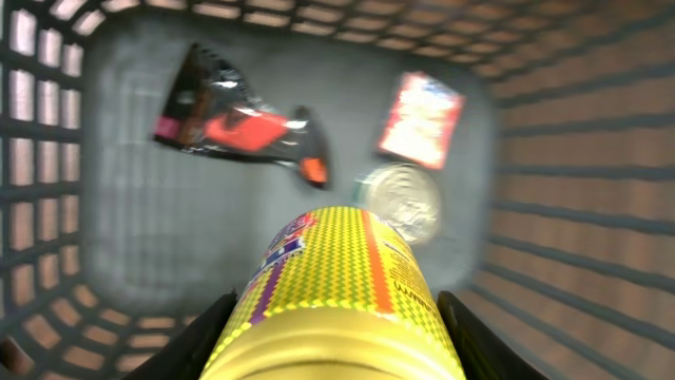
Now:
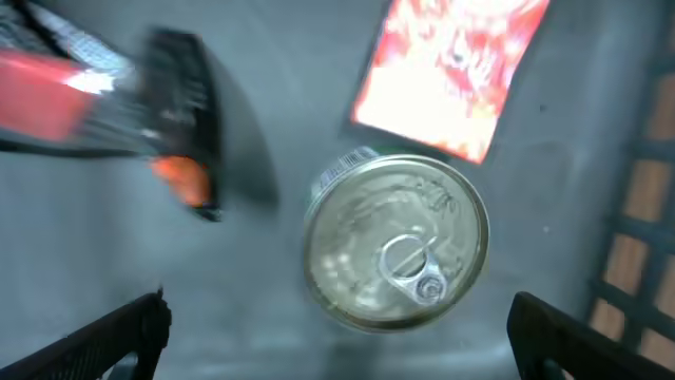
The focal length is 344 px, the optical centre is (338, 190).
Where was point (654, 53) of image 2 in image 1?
[498, 130]
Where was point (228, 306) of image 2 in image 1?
hidden
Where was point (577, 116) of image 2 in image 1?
[472, 156]
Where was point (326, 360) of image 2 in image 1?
hidden
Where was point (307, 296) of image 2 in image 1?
hidden
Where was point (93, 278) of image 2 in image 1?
[236, 232]
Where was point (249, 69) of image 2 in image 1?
[330, 125]
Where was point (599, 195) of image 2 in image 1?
[486, 194]
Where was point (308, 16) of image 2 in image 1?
[358, 104]
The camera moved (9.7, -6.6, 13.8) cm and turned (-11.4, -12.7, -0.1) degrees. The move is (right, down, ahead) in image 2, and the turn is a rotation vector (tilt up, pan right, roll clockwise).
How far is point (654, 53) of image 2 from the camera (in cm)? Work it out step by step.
In image 1: (498, 130)
Lens distortion: small
Corrected for the turn = (498, 130) rotated by (11.4, 12.7, 0.1) degrees = (618, 41)
Parallax in x = 618 − 654 = -36 px
Pixels from centre = 618 − 338 = 280 px
Depth = (focal length × move right − pixels from centre × move ahead) / parallax = (344 × 9.7 − 280 × 13.8) / (-36) = (3336.8 − 3864) / (-36) = -527.2 / (-36) = 14.6 cm
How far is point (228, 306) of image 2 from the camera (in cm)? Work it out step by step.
In image 1: hidden, so can't triangulate
Depth by eye ≈ 17.1 cm
